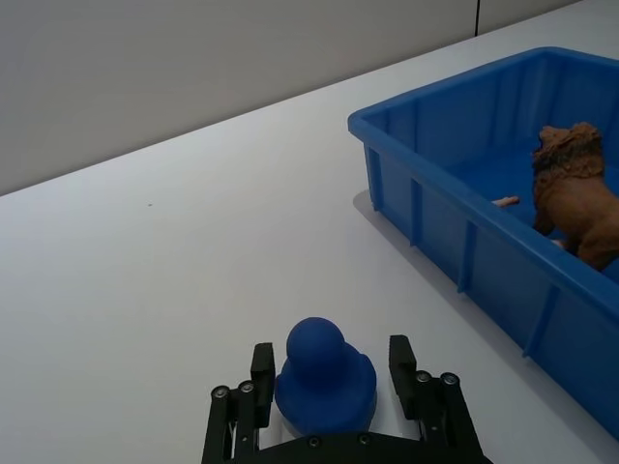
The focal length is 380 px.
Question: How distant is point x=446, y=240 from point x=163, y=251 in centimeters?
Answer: 19.5

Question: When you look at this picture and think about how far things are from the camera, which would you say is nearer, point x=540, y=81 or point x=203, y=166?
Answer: point x=540, y=81

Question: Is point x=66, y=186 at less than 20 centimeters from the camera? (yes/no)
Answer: No

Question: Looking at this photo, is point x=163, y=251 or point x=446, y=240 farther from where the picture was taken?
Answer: point x=163, y=251

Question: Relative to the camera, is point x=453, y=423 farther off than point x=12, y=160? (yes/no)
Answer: No

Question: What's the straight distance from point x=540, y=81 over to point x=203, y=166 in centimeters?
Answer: 29.8

